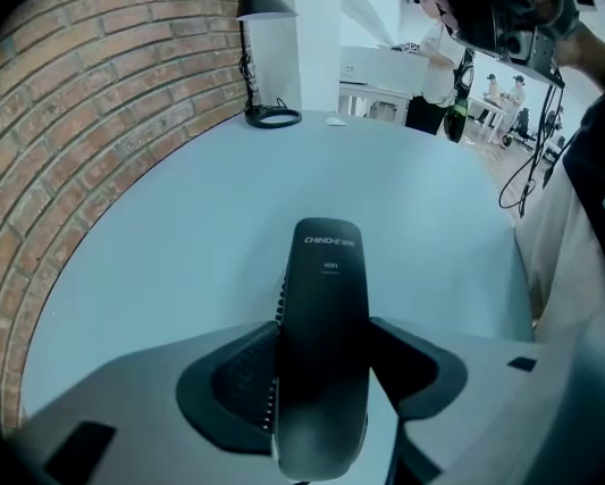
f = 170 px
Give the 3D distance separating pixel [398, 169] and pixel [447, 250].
0.169 meters.
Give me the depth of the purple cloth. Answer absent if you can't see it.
absent
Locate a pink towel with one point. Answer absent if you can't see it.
absent
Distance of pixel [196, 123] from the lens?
0.403 meters.
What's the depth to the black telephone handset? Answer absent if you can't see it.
0.098 meters.
